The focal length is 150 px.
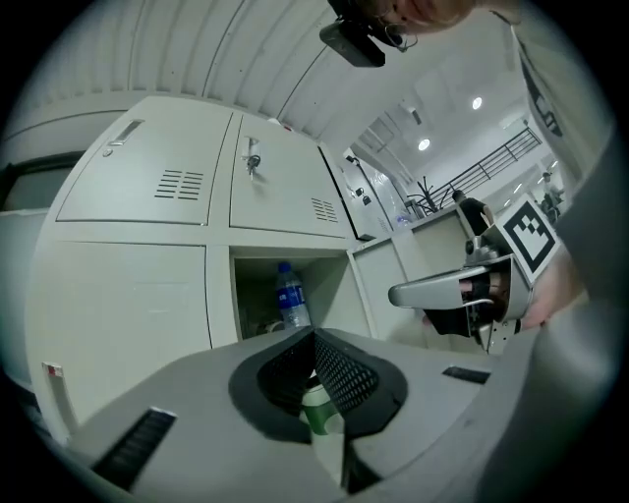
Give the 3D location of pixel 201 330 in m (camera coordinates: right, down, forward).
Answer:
(-0.123, 0.086, 0.127)

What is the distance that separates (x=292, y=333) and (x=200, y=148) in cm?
34.5

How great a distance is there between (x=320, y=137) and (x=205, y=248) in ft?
5.789

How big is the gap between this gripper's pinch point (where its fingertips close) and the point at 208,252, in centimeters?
16.2

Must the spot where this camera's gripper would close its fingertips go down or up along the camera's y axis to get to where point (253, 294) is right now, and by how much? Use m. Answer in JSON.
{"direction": "down", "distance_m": 0.114}

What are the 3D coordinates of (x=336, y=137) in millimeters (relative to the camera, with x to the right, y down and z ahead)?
(210, -1138, 1247)

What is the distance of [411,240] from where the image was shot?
26.4 centimetres

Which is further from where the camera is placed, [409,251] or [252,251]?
[409,251]

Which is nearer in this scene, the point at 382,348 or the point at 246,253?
the point at 382,348

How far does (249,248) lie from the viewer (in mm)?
205

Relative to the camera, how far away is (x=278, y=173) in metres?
0.303

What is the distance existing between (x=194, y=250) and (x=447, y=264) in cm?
41.2

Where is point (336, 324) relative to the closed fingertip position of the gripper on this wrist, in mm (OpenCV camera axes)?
(50, 147, 270)

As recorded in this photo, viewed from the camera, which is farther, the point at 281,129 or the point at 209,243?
the point at 281,129

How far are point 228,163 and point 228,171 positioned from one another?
0.078 feet

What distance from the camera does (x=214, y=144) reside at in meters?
0.230

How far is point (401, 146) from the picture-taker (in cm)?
401.7

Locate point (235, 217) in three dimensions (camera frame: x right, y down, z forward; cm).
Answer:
(-12.1, -5.2, 20.5)

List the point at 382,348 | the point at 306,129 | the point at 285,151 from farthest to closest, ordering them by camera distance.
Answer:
the point at 306,129, the point at 285,151, the point at 382,348

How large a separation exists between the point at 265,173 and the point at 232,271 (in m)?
0.213

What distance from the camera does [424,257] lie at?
0.253 metres

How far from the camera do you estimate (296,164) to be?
1.177 feet

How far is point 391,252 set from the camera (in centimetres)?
28.9

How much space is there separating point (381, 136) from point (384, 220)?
195.19 inches

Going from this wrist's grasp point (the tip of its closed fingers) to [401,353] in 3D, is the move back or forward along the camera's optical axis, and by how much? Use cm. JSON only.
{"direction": "back", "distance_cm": 5.2}

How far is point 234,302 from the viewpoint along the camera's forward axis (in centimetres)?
17.0

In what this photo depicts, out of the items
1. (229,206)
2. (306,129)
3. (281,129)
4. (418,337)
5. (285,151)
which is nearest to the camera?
(229,206)
